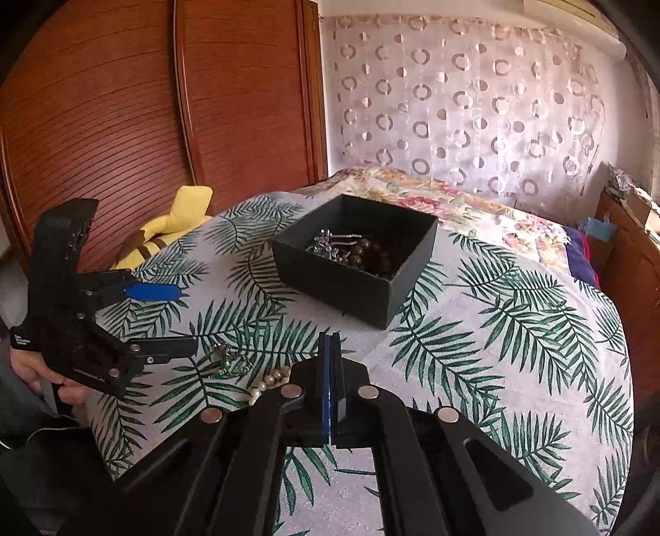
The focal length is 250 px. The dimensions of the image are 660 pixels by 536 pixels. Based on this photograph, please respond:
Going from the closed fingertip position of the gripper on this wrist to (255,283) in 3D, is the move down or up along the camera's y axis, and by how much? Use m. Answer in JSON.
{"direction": "up", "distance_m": 0.031}

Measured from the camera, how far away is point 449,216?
3.308 feet

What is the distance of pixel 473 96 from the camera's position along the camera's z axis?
128.2 centimetres

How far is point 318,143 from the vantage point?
1.367 metres

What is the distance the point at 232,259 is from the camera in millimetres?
321

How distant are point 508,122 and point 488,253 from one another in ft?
5.994

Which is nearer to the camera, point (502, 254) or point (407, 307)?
point (407, 307)

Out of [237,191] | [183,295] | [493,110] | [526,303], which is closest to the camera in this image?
[526,303]

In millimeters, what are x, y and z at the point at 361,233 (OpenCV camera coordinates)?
(41, -56, 313)

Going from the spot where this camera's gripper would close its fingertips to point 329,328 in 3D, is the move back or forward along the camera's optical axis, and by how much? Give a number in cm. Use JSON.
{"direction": "forward", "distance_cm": 9.3}

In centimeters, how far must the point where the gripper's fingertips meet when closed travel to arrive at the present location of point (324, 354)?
2.5

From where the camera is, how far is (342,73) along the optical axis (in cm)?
169.1

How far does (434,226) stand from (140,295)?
308 mm

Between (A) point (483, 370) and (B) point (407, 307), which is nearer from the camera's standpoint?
(A) point (483, 370)

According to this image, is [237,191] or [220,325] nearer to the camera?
[220,325]

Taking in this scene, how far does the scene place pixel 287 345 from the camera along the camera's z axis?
210mm

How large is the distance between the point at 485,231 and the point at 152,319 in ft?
3.638

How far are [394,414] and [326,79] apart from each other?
2.531 meters

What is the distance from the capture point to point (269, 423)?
6.5cm

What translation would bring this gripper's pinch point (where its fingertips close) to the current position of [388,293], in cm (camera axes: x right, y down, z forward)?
(4.3, -2.5, 5.5)

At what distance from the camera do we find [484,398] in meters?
0.152

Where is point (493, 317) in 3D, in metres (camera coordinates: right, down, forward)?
(0.163, 0.039, 0.210)

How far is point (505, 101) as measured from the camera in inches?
45.25

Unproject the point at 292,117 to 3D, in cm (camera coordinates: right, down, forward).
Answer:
(-18.5, -82.2, 110.7)

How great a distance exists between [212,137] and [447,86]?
1.702 meters

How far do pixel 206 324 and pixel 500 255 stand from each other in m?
0.368

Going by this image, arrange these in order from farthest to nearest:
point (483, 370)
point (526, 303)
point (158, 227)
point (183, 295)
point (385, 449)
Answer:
point (158, 227)
point (183, 295)
point (526, 303)
point (483, 370)
point (385, 449)
